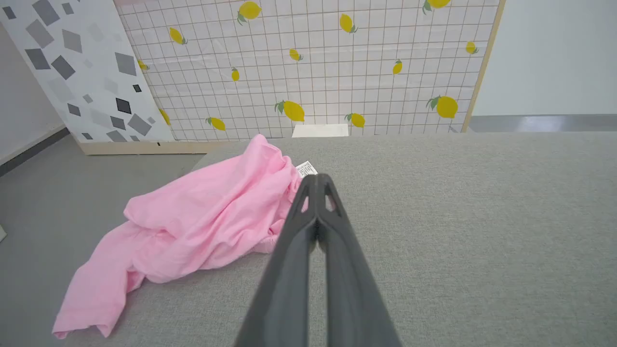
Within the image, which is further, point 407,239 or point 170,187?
point 170,187

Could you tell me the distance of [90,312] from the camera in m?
0.21

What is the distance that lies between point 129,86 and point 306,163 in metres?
0.97

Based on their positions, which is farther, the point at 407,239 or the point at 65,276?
the point at 65,276

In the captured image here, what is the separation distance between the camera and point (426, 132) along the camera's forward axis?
94.8 centimetres

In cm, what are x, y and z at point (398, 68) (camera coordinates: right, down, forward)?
(32.4, -33.8, 82.1)

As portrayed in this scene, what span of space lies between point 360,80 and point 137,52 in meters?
0.84

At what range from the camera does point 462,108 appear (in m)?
0.88

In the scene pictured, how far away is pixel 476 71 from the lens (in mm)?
799

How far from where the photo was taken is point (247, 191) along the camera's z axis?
26.0 cm

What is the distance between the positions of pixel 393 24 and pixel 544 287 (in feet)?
2.58

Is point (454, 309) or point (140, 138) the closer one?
point (454, 309)

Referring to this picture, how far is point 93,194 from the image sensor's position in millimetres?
983

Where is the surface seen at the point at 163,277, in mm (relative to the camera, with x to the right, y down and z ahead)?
(-135, 107, 217)

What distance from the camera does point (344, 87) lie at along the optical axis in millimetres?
879

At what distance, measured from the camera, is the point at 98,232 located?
818 mm

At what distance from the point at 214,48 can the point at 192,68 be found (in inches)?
5.00
